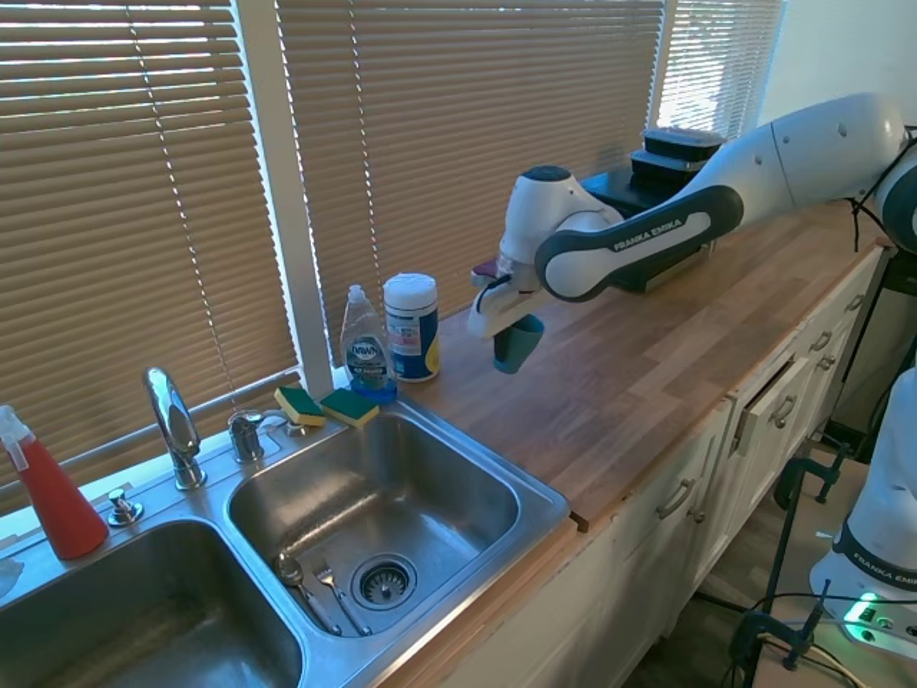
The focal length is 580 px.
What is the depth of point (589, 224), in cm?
75.9
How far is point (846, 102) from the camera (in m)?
0.613
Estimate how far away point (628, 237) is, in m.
0.692
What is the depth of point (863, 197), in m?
0.644
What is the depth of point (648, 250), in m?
0.694
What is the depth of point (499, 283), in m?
0.863
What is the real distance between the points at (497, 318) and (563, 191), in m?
0.216
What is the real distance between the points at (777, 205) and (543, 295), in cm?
39.3
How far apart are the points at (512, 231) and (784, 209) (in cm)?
34.0
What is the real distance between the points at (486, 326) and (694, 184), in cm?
34.6
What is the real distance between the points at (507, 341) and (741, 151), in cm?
45.7
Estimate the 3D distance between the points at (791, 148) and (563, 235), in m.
0.262
